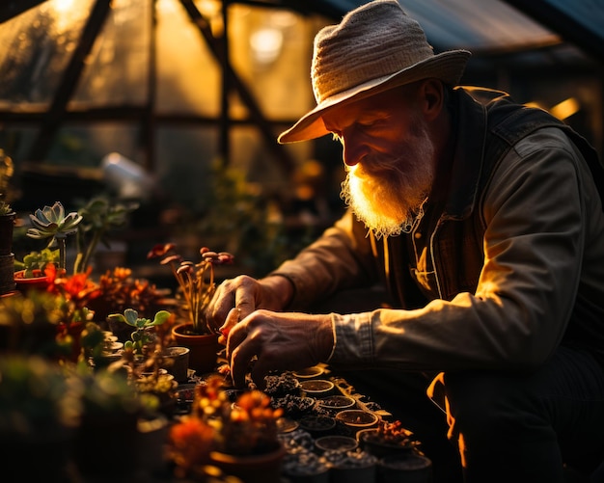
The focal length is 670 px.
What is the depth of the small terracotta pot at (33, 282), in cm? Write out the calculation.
Edge pixels: (14, 281), (48, 281)
Physical size: about 10.7 cm
Size in pixels = 48 - 14 = 34 px
Distance from the camera = focal length * physical size / size in pixels = 670 * 10.7 / 34 = 210.9 cm
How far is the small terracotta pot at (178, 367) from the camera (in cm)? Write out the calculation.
Edge pixels: (178, 346), (178, 382)
Physical size: about 12.0 cm
Size in pixels = 382 - 346 = 36 px
Distance from the camera = focal length * physical size / size in pixels = 670 * 12.0 / 36 = 223.3 cm
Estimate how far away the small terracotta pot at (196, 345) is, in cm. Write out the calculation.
Edge pixels: (192, 324), (192, 369)
Physical size: about 15.8 cm
Size in pixels = 369 - 324 = 45 px
Distance from the camera = focal length * physical size / size in pixels = 670 * 15.8 / 45 = 235.2 cm
